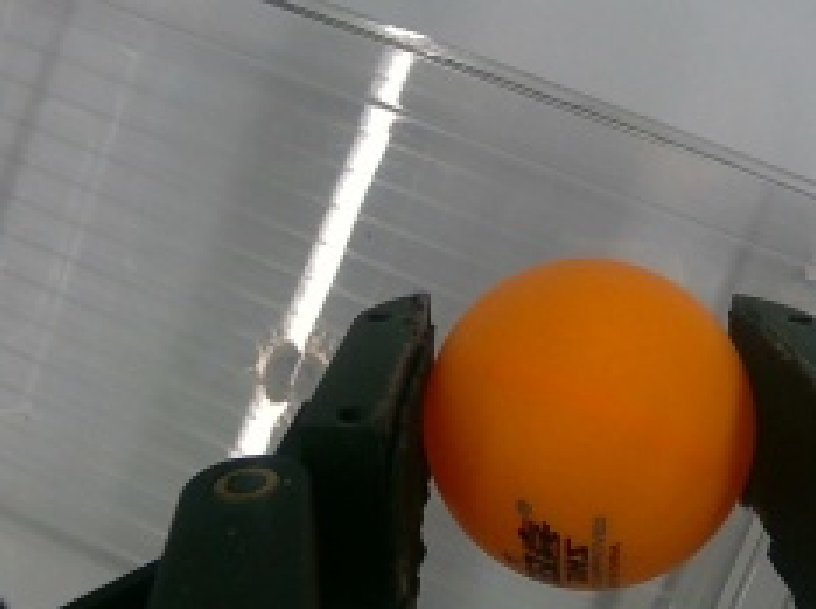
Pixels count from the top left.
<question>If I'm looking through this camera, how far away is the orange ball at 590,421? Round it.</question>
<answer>about 0.07 m</answer>
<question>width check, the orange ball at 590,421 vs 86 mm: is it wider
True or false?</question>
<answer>false</answer>
